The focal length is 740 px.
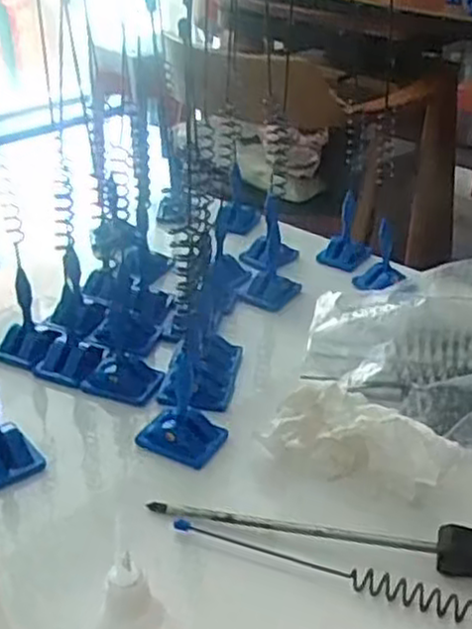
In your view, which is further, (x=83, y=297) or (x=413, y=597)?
(x=83, y=297)

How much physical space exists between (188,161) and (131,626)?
138.1 cm

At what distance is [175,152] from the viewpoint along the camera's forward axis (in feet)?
5.29

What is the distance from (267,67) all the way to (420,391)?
42.20 inches

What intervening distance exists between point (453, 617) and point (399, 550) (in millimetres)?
41

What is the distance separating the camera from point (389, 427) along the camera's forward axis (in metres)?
0.38

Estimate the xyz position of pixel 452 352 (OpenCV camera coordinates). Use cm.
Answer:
(14.7, 2.6, 49.4)

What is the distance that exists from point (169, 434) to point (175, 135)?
1243 mm

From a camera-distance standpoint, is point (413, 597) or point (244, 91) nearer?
point (413, 597)

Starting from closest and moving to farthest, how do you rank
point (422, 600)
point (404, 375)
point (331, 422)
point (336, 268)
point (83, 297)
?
point (422, 600) → point (331, 422) → point (404, 375) → point (83, 297) → point (336, 268)

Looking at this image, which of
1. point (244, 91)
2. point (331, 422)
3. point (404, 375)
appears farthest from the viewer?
point (244, 91)

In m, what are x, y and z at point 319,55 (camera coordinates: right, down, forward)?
(0.218, -0.665, 1.932)

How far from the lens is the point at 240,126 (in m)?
1.50

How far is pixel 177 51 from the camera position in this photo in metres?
1.44

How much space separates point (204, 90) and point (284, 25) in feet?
1.59

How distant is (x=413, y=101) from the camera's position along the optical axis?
1396mm

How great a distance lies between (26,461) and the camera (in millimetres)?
409

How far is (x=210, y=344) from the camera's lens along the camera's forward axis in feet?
1.60

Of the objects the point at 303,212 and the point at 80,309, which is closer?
the point at 80,309

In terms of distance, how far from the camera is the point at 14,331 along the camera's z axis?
1.652 feet

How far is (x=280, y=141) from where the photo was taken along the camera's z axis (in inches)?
58.33

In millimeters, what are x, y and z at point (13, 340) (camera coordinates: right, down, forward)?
(-145, 17, 501)

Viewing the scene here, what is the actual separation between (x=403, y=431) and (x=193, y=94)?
4.025ft
